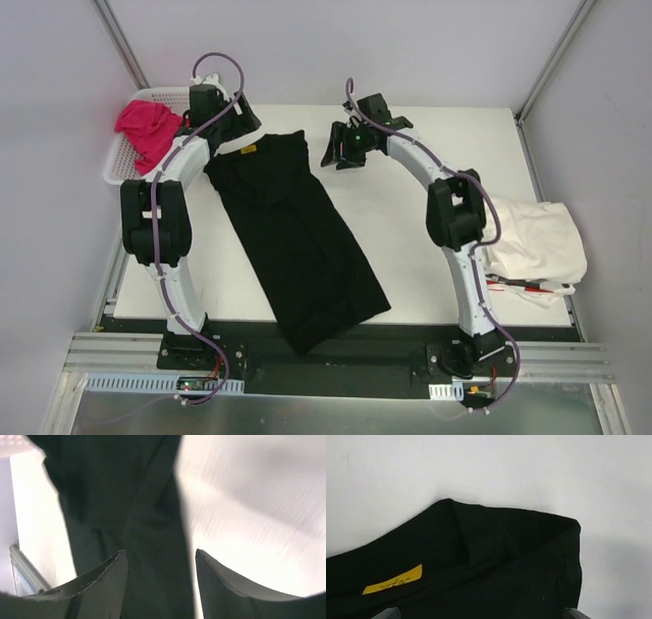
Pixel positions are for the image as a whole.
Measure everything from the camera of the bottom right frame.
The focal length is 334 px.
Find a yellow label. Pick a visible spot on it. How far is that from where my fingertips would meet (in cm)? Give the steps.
Where the fingertips would meet: pixel (480, 615), depth ≈ 14.9 cm
Yellow label: pixel (392, 581), depth ≈ 25.6 cm
Ahead = object depth − fingertip depth = 25.6 − 14.9 = 10.7 cm
Right of the fingertips ≈ -6.9 cm
Down from the fingertips ≈ -1.4 cm
Distance = √(ahead² + right² + down²) = √(10.7² + (-6.9)² + (-1.4)²) = 12.8 cm
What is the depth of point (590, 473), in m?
0.364
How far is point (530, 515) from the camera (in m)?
0.319
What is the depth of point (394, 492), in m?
0.276
